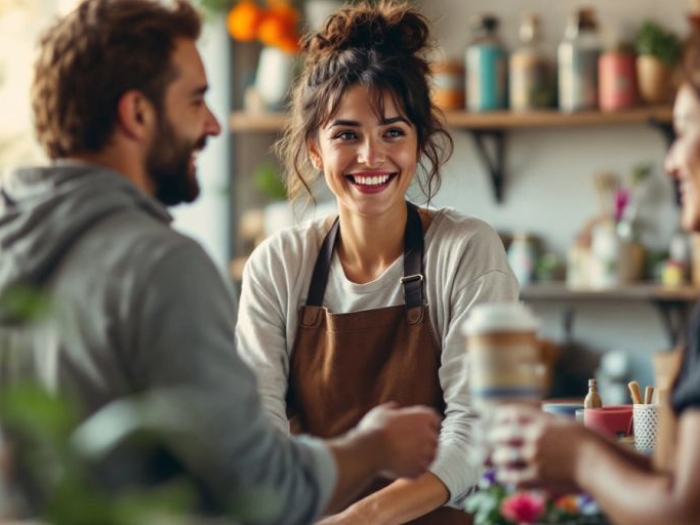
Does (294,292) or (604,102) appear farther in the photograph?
(604,102)

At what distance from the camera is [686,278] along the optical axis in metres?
4.25

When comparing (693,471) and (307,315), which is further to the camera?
(307,315)

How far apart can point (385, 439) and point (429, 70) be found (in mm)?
1039

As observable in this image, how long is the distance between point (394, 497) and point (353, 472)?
1.85ft

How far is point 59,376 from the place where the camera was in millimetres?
1484

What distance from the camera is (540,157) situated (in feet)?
14.8

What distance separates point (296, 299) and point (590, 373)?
7.38 ft

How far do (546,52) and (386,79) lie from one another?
7.13 feet

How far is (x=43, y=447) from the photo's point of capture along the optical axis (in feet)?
3.34

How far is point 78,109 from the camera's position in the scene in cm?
161

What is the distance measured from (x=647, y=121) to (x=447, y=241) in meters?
2.14

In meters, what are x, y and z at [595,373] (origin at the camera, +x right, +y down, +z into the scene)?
(0.81, 0.37, 4.45)

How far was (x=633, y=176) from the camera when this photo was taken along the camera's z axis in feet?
14.3

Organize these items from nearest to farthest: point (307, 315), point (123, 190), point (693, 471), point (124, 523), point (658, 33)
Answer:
point (124, 523) < point (693, 471) < point (123, 190) < point (307, 315) < point (658, 33)

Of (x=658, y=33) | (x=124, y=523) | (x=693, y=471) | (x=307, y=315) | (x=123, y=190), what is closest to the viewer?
(x=124, y=523)

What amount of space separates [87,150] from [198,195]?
20 centimetres

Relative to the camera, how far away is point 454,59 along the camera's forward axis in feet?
14.8

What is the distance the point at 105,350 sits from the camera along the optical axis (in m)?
1.47

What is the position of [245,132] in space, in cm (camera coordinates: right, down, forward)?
(-37, -46, 473)

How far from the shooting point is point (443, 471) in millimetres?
2185

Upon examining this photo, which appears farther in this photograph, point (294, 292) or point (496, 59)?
point (496, 59)

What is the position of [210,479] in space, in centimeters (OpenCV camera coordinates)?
(-15, 24, 147)
